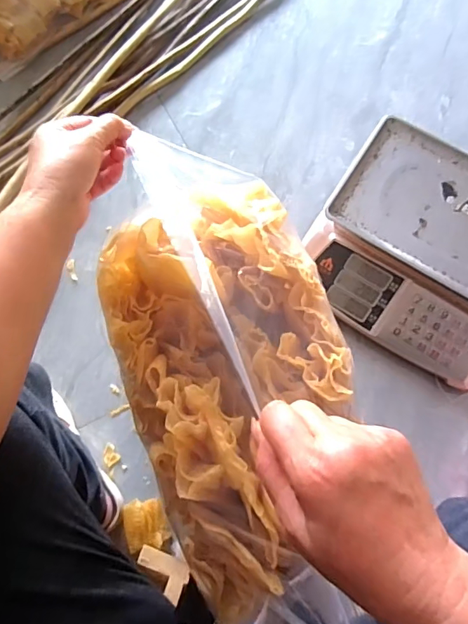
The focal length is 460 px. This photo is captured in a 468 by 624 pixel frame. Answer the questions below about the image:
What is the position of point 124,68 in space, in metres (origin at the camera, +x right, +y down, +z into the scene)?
(-0.225, -0.503, 0.885)

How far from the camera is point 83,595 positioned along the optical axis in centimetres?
36.9

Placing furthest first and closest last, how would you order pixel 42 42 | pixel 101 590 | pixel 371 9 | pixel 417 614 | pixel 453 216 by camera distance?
pixel 371 9 → pixel 42 42 → pixel 453 216 → pixel 101 590 → pixel 417 614

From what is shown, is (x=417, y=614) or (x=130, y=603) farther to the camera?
(x=130, y=603)

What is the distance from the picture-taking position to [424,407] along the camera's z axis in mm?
779

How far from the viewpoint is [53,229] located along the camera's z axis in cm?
31.7

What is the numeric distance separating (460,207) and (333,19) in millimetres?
538

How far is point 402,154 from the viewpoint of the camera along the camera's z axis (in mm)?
784

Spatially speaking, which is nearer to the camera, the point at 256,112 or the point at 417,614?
the point at 417,614

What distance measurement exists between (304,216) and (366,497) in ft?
2.190

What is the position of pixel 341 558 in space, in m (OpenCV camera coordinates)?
(0.052, 0.120, 0.251)

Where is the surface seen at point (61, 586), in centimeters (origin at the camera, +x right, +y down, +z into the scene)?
(-12.9, 20.0, 36.2)

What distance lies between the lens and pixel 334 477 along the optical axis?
0.249 m

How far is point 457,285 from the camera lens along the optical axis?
28.80 inches

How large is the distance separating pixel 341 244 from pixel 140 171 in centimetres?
46.0

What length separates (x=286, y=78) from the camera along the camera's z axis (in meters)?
0.929

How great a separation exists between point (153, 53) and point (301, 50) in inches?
12.54

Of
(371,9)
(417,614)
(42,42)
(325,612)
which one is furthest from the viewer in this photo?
(371,9)

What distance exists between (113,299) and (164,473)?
147 millimetres

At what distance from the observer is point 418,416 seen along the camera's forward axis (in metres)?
0.779

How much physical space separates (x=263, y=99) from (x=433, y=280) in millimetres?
492

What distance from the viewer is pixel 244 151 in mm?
888

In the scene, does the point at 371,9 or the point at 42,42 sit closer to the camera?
the point at 42,42
